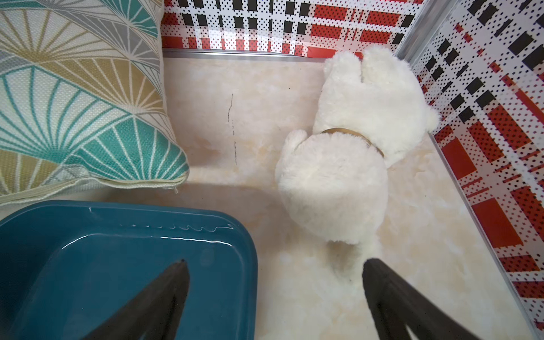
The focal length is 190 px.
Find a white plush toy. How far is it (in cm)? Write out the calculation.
Pixel: (374, 117)
Endpoints: (316, 235), (394, 56)
Size in the image = sqrt((394 - 316)**2 + (235 - 56)**2) = 195 px
Real size ~ 23.2 cm
Distance = focal length * real size / size in the image = 190 * 23.2 / 195 = 22.6 cm
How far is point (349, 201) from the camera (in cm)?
17.4
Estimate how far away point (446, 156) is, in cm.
39.3
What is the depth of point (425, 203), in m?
0.29
